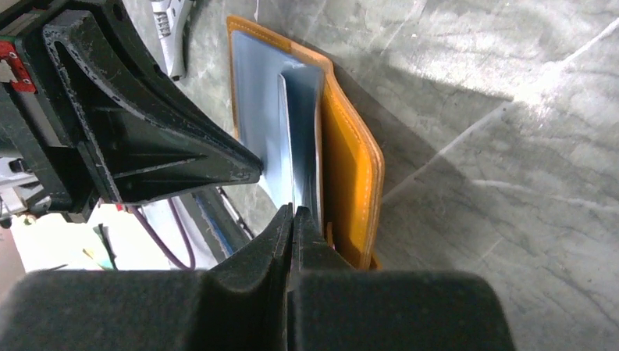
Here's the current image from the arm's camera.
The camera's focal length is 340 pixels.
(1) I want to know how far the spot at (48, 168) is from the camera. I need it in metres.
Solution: The camera is 0.15 m from the spot at (48, 168).
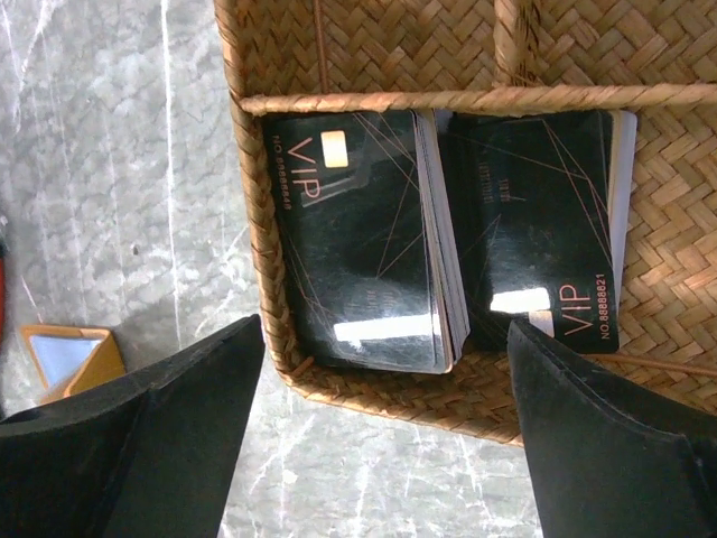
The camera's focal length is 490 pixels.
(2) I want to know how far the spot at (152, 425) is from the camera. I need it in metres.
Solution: The camera is 0.09 m from the spot at (152, 425).
